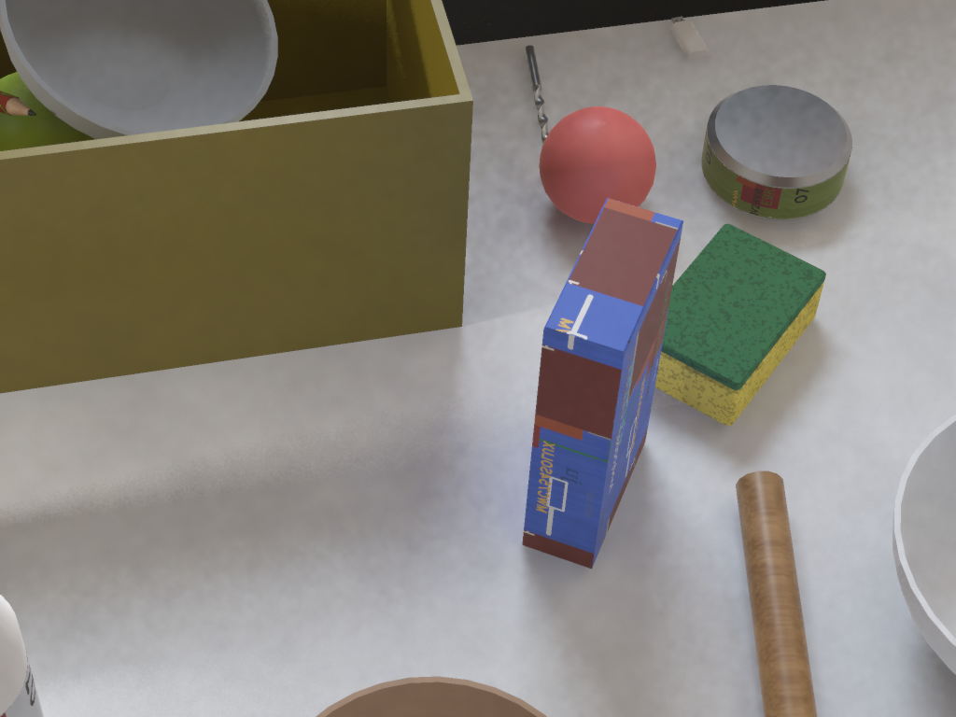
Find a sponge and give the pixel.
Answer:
(734, 322)

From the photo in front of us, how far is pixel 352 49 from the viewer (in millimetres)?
1169

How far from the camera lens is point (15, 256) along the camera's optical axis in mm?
964

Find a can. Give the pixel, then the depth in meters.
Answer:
(776, 152), 1.128 meters

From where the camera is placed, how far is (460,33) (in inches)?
59.16

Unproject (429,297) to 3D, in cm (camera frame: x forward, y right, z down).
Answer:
(105.6, -2.6, -3.3)

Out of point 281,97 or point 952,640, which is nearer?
point 952,640

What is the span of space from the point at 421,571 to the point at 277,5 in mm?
356

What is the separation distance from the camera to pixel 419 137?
962 mm

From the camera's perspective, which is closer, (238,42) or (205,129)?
(205,129)

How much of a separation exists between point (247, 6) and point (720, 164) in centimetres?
29.0

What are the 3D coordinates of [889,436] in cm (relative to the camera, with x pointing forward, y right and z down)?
(104.4, 21.9, 4.2)

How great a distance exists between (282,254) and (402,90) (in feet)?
0.571

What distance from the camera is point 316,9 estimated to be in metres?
1.139

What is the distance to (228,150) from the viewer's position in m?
0.940

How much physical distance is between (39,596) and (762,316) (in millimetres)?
402

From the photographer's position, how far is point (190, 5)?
103.8 centimetres

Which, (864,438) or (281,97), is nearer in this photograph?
(864,438)

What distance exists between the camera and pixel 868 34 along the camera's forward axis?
4.101ft
